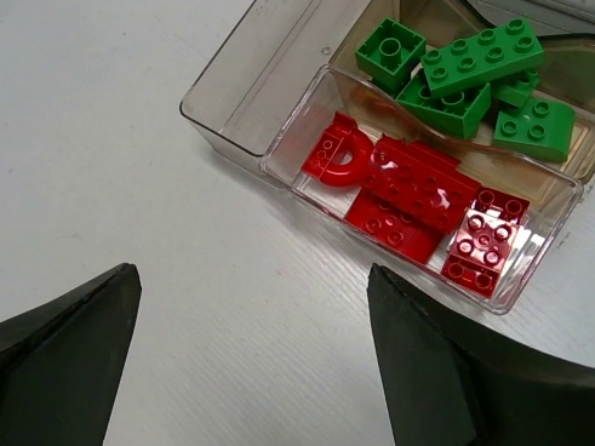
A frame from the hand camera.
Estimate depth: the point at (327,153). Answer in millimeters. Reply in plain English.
Relative to the camera, the point at (327,153) sits at a depth of 331 mm.
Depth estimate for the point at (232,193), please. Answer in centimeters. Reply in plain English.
Looking through the camera, the point at (232,193) is about 35.9 cm away.
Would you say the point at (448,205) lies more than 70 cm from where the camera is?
no
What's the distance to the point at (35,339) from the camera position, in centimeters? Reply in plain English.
Looking through the camera, the point at (35,339) is about 8.4 cm away.
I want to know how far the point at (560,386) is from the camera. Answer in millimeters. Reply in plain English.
The range from the camera to the point at (560,386) is 60 mm.
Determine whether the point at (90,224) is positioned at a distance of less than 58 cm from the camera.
yes
